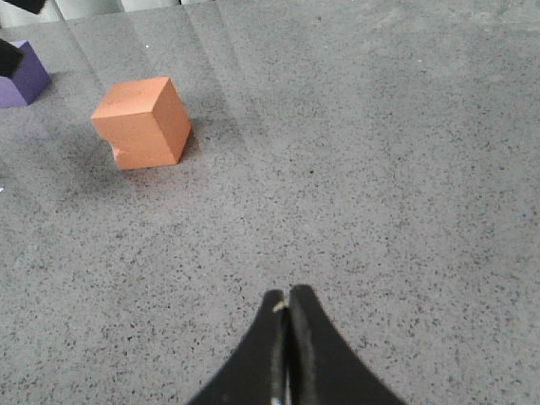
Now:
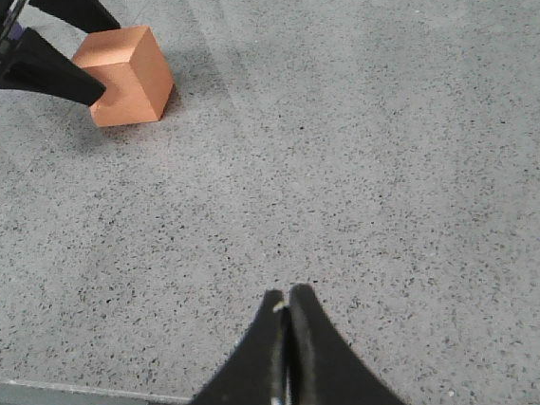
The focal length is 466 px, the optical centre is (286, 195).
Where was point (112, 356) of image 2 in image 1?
[133, 391]
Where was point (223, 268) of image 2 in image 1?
[238, 307]
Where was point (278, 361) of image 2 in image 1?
on the gripper
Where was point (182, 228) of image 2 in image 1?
[199, 267]
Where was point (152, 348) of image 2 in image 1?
[171, 384]
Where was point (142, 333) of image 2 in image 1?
[162, 369]
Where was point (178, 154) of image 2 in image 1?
[195, 196]
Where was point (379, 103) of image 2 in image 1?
[384, 149]
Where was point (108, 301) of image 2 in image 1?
[129, 338]
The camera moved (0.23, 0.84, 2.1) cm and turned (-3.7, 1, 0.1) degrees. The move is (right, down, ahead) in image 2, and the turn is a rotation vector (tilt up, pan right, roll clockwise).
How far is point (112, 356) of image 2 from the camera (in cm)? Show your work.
Match in image 1: (133, 391)
Lens distortion: small
Without the rotation = (133, 391) rotated by (3.7, -1, -0.1) degrees = (128, 358)
Parallax in x = 128 - 112 = 16 px
Pixels from centre = 128 - 286 = -158 px
Depth = (focal length · move right - pixels from centre · move ahead) / parallax = (466 · 0.23 - (-158) · 2.1) / 16 = (107.18 - (-331.8)) / 16 = 438.98 / 16 = 27.4 cm
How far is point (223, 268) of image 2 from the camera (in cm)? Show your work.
Match in image 1: (238, 307)
Lens distortion: small
Without the rotation = (238, 307) rotated by (3.7, -1, -0.1) degrees = (231, 276)
Parallax in x = 231 - 223 = 8 px, too small to triangulate
Depth ≈ 29.6 cm
